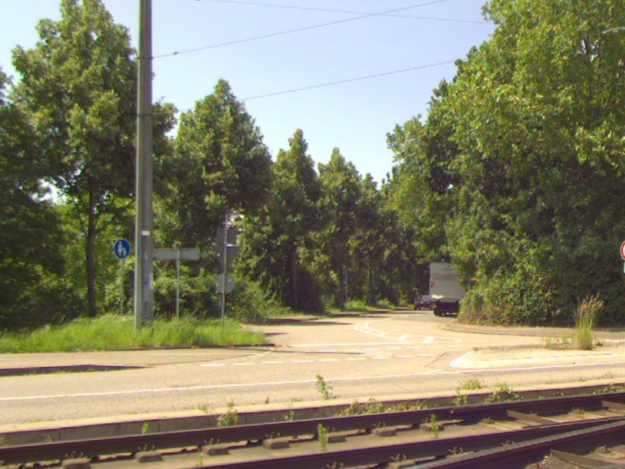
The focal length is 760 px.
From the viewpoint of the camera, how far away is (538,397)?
31.9 ft

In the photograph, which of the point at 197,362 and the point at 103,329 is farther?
the point at 103,329

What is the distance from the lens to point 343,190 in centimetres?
6168

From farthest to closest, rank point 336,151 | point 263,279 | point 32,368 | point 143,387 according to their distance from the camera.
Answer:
point 336,151
point 263,279
point 32,368
point 143,387

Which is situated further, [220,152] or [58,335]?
[220,152]

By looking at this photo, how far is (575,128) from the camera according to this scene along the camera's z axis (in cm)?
3085

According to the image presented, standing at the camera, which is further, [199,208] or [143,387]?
[199,208]

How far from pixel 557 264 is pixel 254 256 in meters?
22.5

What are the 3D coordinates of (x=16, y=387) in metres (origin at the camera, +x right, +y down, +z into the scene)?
(-4.30, 2.16, 11.44)

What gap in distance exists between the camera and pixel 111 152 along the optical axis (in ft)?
89.8

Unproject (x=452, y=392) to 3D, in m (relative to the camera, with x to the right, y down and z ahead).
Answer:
(1.91, 2.06, 10.04)

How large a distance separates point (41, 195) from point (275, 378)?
2125 cm

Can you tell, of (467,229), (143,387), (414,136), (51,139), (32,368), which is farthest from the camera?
(414,136)

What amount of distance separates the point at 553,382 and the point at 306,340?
32.8 ft

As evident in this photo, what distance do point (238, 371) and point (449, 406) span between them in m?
5.09

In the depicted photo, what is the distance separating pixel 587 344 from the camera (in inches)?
684

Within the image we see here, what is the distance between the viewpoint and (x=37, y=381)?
476 inches

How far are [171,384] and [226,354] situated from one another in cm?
472

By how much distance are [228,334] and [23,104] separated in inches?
429

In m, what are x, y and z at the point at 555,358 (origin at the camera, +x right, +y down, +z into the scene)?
(5.16, 2.51, 15.44)

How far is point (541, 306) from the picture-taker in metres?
33.7

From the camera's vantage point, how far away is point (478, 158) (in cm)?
4137

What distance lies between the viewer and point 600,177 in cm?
3473
